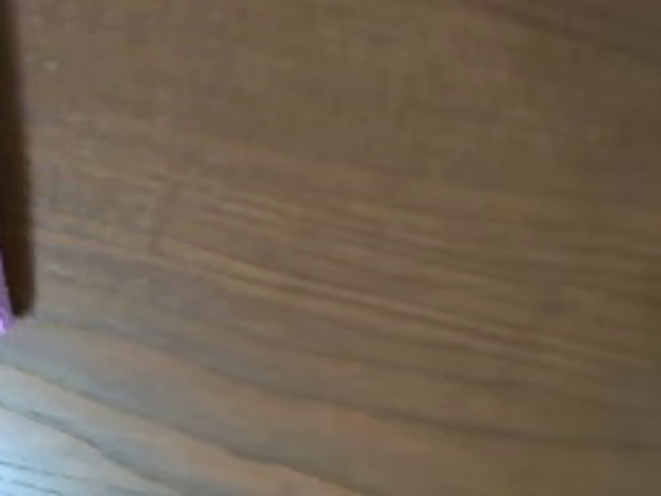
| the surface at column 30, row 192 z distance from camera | 291 mm |
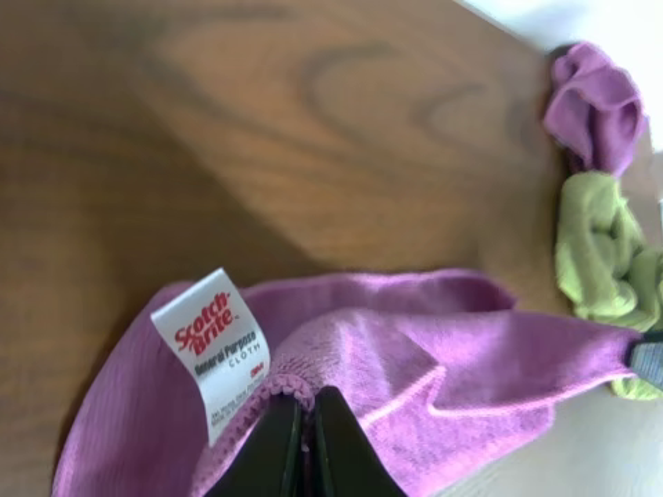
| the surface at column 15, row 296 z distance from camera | 140 mm |
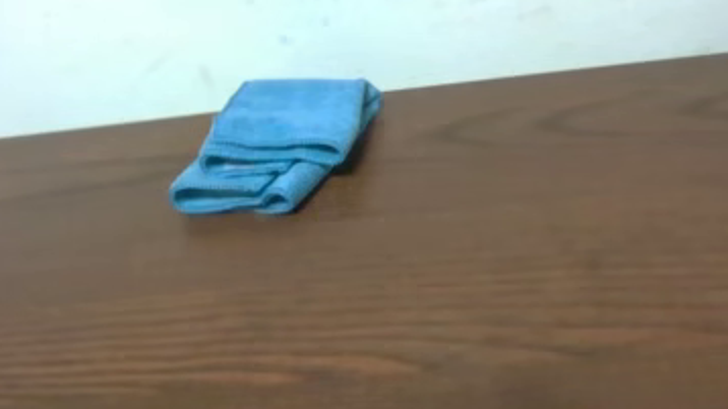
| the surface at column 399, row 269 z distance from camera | 399 mm |
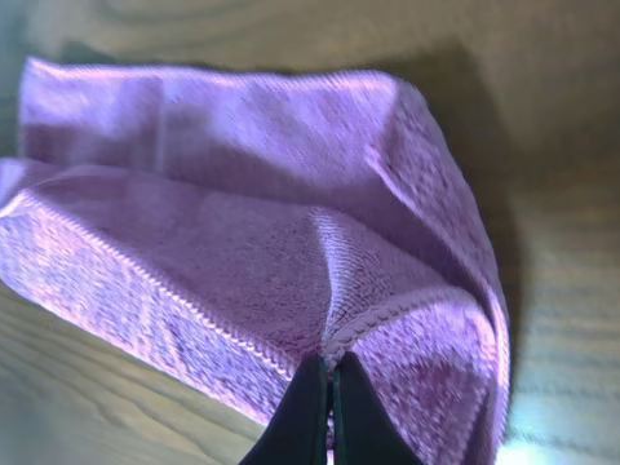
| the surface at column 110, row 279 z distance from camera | 199 mm |
